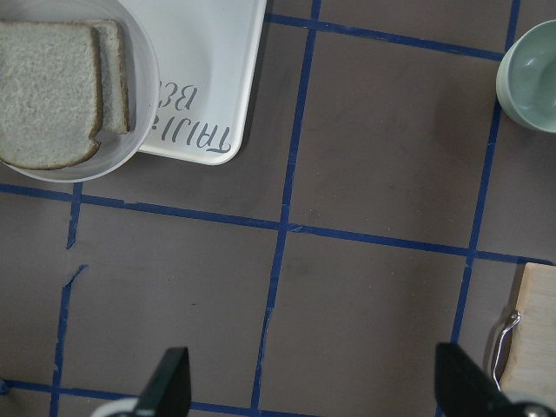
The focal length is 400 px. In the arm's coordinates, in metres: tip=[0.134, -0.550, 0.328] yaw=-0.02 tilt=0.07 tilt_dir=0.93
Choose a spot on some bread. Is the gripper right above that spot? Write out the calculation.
Bread: pixel (50, 86)
Where the gripper would land: (279, 247)
Offset right in the image ≈ -0.208 m
Offset up in the image ≈ 0.166 m
Image right, in the arm's axes = (cos(yaw), sin(yaw)) = (cos(-0.02), sin(-0.02)) = (1.000, -0.020)
Image up, in the arm's axes = (-sin(yaw), cos(yaw)) = (0.020, 1.000)
Move = offset right · image right + offset up · image up = -0.208 · (1.000, -0.020) + 0.166 · (0.020, 1.000) = (-0.205, 0.170) m
Goal = tip + move = (0.134, -0.550) + (-0.205, 0.170) = (-0.071, -0.380) m
Distance to move = √((-0.205)² + 0.170²) = 0.266 m
Lined up (within 0.02 m)? 0.266 ≥ 0.02, so no
